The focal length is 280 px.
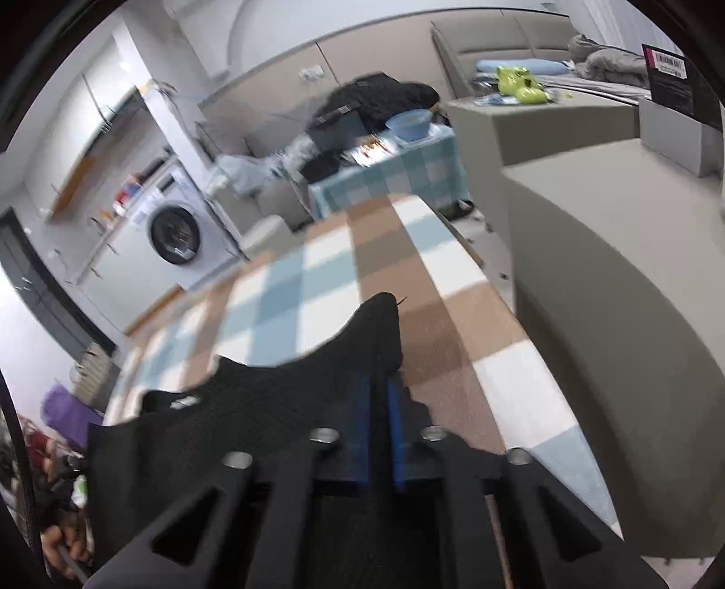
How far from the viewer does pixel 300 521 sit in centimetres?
4.3

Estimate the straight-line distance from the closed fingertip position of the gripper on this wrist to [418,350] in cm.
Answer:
6.5

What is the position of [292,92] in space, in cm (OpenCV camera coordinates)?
(-64.0, -174.5, 162.4)

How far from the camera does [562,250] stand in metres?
0.163

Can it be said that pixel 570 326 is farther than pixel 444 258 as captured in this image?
No

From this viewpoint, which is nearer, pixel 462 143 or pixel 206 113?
pixel 462 143

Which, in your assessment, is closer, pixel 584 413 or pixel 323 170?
pixel 584 413

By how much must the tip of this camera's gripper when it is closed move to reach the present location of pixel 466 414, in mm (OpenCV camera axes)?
(51, 21, 12)

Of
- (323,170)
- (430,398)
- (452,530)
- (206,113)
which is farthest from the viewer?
(206,113)

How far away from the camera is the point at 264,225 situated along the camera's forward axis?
1440mm

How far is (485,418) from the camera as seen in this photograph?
135 millimetres

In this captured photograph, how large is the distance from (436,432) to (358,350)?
0.346ft

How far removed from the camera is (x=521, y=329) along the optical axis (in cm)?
16.0

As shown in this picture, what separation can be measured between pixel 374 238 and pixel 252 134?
2.165 meters

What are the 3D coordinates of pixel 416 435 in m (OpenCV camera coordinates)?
(0.013, 0.037, 0.077)

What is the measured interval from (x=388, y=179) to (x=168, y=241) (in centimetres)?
173.3

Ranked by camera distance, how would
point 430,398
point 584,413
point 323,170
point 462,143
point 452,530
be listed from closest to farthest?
point 452,530 < point 430,398 < point 584,413 < point 462,143 < point 323,170

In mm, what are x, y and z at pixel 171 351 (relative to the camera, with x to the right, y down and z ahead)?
(-320, 63, 352)

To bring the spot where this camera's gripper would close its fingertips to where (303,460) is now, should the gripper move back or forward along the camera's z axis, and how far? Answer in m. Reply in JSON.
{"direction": "back", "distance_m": 0.066}

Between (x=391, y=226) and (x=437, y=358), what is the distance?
190 mm

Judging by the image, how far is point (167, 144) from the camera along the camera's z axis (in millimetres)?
1280

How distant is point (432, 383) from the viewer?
0.539 feet

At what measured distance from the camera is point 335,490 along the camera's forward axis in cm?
6.0

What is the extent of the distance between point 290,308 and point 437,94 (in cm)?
158.8

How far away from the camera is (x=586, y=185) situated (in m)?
0.149

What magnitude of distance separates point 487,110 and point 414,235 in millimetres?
415

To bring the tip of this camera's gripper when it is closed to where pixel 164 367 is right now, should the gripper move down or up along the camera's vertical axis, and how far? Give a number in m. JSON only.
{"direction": "down", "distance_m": 0.048}
